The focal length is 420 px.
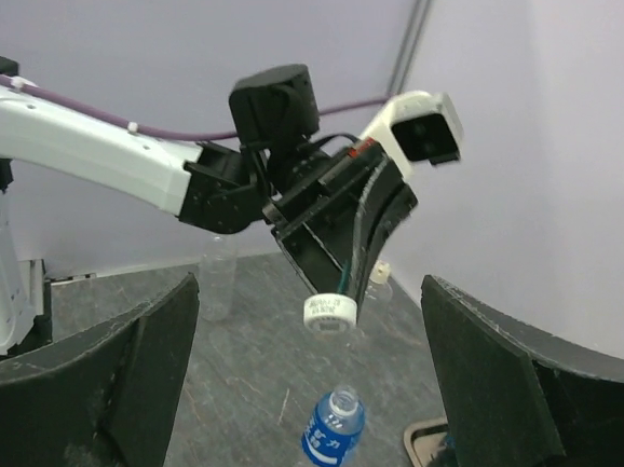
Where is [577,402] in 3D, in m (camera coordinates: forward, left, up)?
(0.062, -0.040, -0.025)

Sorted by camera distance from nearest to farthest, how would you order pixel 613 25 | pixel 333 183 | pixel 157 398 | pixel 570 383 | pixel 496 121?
pixel 570 383, pixel 157 398, pixel 333 183, pixel 613 25, pixel 496 121

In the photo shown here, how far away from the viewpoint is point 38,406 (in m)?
0.06

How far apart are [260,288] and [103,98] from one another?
0.46 metres

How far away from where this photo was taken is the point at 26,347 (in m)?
0.53

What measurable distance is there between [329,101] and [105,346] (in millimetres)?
886

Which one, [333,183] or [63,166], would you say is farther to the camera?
[63,166]

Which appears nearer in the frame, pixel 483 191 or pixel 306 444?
pixel 306 444

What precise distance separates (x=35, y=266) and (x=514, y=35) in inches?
38.16

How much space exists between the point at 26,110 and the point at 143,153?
9.4 centimetres

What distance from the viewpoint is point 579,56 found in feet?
2.07

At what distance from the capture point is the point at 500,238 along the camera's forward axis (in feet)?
2.57

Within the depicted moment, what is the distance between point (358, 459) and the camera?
0.62 meters

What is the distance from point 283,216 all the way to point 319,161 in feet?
0.22

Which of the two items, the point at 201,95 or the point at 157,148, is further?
the point at 201,95

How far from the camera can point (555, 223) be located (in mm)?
690

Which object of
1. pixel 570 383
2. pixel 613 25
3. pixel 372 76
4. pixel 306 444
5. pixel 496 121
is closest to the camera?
pixel 570 383

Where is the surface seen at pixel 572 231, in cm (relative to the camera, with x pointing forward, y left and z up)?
(66.8, -41.8, 0.3)

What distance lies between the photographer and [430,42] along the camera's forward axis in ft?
2.86

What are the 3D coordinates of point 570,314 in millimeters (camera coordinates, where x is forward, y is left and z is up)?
(685, -425, -133)

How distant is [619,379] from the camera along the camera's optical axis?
0.06 metres

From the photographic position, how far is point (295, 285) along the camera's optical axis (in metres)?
0.92

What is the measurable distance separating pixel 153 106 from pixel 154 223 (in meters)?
0.25
